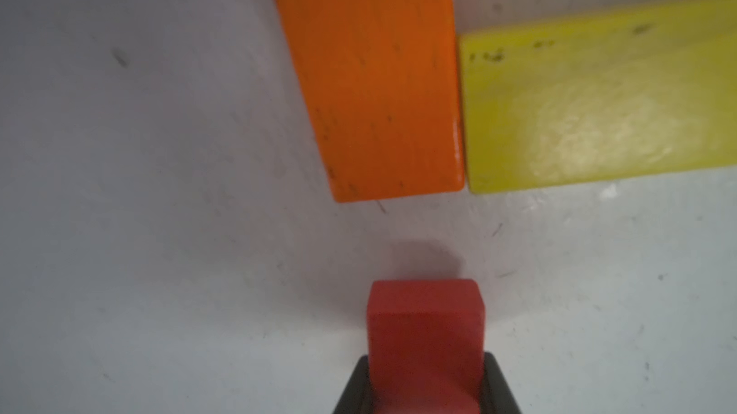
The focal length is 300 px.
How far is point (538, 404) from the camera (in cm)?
12.3
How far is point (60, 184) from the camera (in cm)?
8.5
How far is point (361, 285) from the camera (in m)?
0.098
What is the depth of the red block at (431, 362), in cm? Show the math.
True span ≈ 2.8 cm
Edge pixels: (369, 362), (482, 362)
Span in pixels = 482 - 369 = 113 px
Distance = focal length × true span / span in pixels = 300 × 2.8 / 113 = 7.4 cm
